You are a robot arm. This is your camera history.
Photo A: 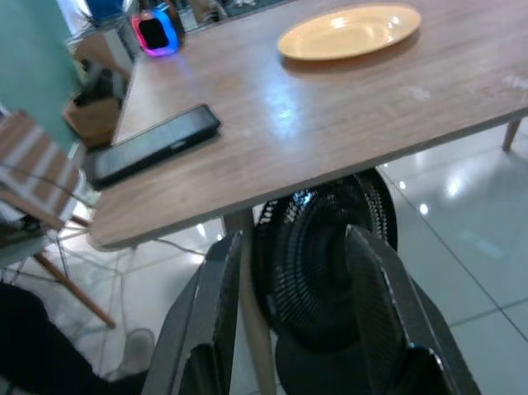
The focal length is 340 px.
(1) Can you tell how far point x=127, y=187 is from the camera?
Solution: 13.8 in
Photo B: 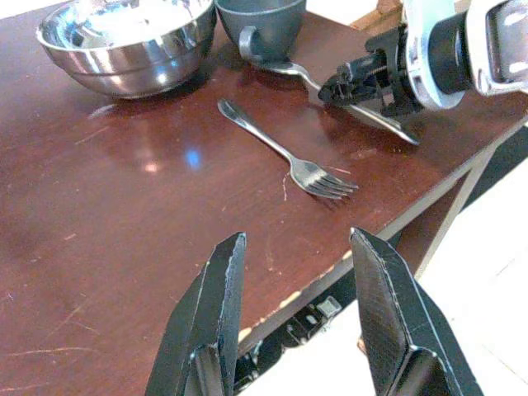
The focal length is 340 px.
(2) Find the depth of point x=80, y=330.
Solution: 7.8 in
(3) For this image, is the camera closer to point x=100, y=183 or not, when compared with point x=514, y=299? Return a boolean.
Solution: true
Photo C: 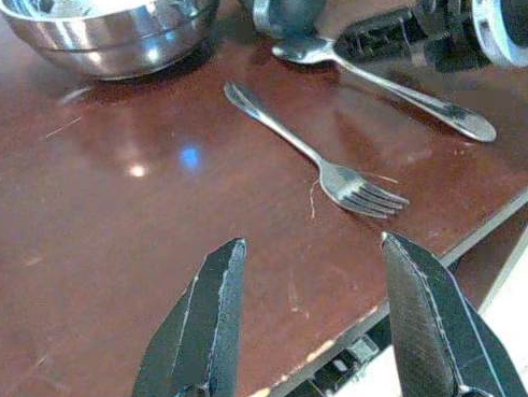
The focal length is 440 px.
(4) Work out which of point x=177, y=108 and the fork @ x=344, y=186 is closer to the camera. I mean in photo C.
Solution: the fork @ x=344, y=186
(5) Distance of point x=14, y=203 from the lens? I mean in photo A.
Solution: 30.3 in
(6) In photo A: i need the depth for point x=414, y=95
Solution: 13.5 in
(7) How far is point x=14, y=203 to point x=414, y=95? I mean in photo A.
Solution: 33.4 in
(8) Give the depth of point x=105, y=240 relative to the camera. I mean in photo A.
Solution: 11.5 in
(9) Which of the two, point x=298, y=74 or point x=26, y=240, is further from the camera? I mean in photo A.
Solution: point x=26, y=240
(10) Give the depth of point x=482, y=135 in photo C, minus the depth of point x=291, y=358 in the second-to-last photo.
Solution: -21.4 in
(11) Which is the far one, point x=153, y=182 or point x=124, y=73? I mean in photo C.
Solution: point x=124, y=73
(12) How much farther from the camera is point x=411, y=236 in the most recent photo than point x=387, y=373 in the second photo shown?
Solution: 6.4 in
